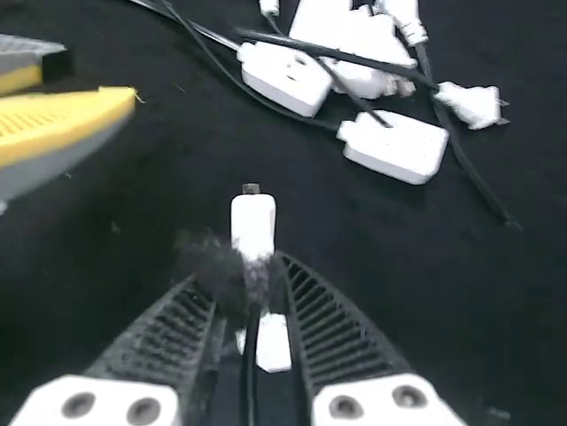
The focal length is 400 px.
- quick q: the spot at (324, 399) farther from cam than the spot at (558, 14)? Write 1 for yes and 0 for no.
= 0
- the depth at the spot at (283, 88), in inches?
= 9.0
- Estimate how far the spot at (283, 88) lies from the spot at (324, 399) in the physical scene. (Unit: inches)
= 7.3
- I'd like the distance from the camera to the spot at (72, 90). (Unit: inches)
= 9.2
